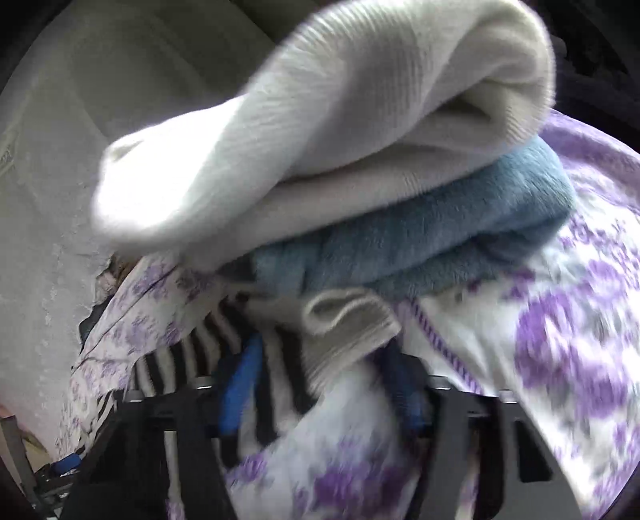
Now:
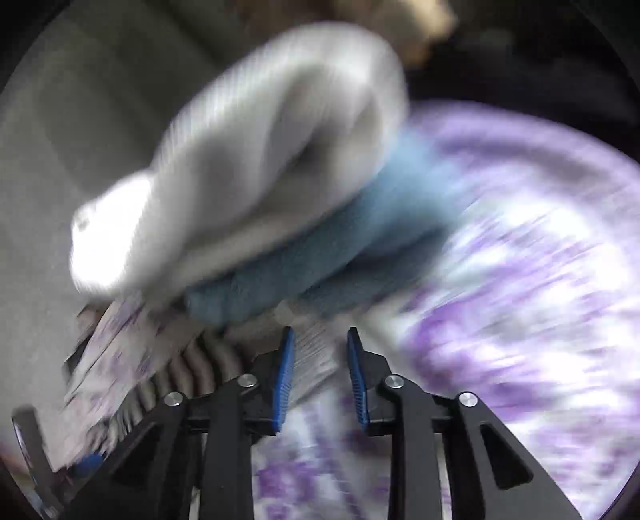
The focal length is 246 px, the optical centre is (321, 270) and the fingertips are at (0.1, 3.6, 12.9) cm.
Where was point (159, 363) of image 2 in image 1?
[186, 333]
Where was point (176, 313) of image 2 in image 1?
[216, 279]
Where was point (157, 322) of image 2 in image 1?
[187, 289]
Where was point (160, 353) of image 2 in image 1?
[189, 323]
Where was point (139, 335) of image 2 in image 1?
[165, 301]
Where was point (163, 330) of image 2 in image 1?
[195, 298]
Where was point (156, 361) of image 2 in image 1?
[184, 331]
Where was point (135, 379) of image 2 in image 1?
[157, 347]
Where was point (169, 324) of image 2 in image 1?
[204, 291]
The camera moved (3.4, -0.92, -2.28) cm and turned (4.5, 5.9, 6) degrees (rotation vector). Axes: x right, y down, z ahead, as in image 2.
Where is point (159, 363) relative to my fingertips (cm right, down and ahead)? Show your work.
Same point in image 1: (186, 333)
Lens distortion: too large to triangulate
Depth by eye ≈ 19.5 cm
Right of the camera ≈ -16.2 cm
Down from the camera ≈ 9.3 cm
From the fingertips = (right, down, depth) − fingertips = (-16.2, 9.3, 19.5) − (0.1, 3.6, 12.9) = (-16.3, 5.7, 6.6) cm
If I closed now, would that point be between the fingertips? no
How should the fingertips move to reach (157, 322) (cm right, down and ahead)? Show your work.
Same point in image 1: (187, 289)
Lens distortion: too large to triangulate
Depth by eye ≈ 23.7 cm
Right of the camera ≈ -19.3 cm
Down from the camera ≈ 6.0 cm
From the fingertips = (right, down, depth) − fingertips = (-19.3, 6.0, 23.7) − (0.1, 3.6, 12.9) = (-19.4, 2.4, 10.8) cm
If I closed now, would that point be between the fingertips? no
